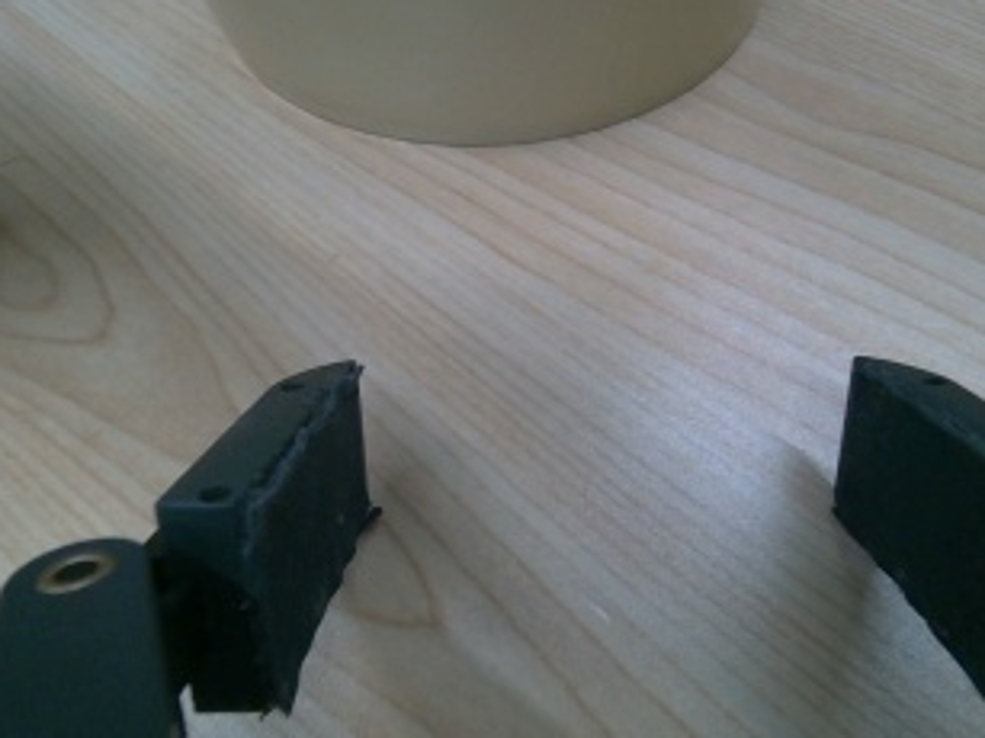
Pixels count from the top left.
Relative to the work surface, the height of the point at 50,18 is 0.000 m.
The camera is 0.102 m above the work surface.
